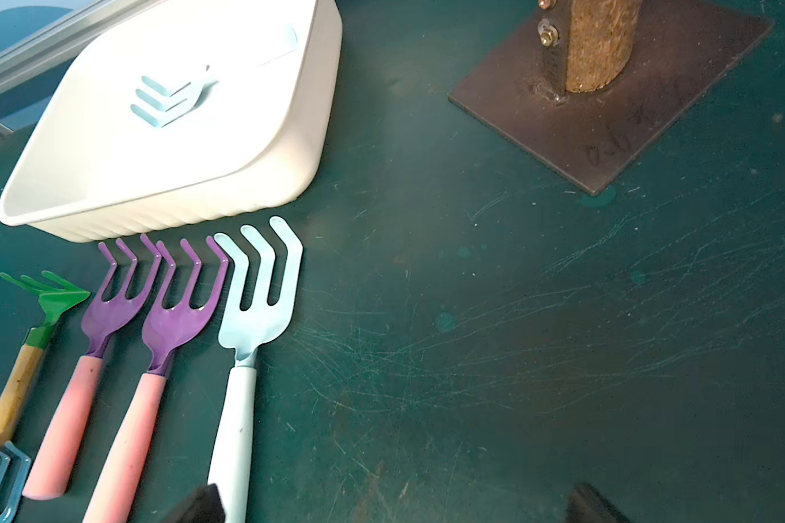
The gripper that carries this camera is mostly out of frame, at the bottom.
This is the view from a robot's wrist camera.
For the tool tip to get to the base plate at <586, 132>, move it 5.3 inches right, 2.6 inches up and 8.5 inches forward.
